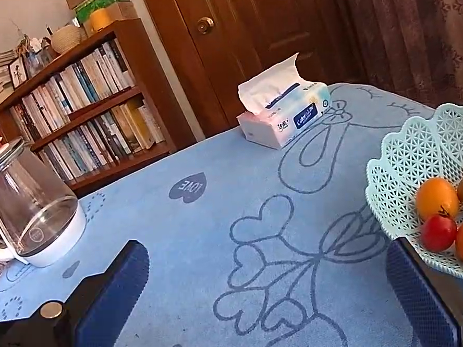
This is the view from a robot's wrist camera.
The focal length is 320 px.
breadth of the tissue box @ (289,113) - 2.5 inches
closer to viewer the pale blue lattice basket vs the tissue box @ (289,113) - the pale blue lattice basket
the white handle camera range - 15.3 inches
